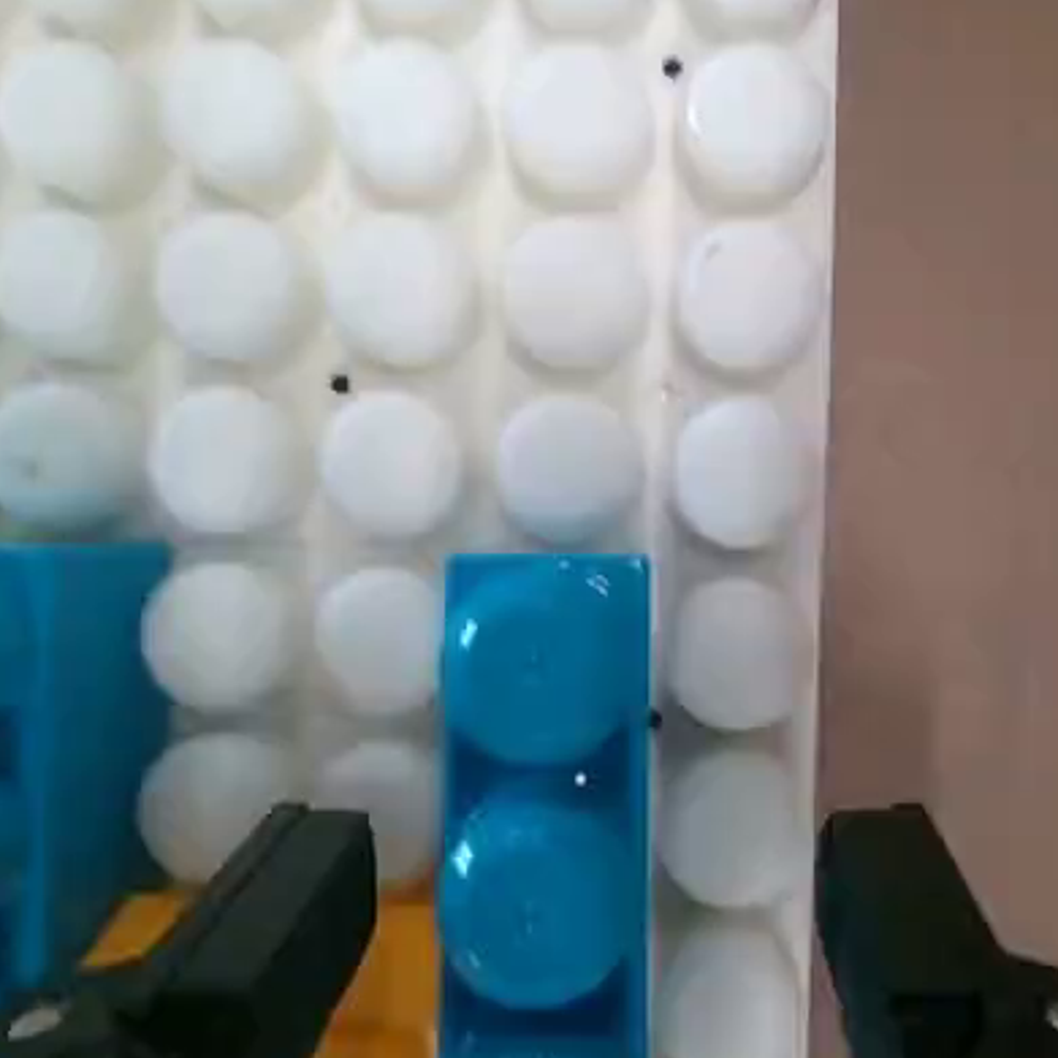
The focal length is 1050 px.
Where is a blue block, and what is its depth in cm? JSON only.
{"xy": [541, 845], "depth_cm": 14.0}
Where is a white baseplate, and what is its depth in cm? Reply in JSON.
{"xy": [744, 245], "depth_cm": 18.4}
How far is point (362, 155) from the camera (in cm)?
18.9
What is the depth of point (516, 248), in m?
0.19
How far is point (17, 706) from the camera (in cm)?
16.5
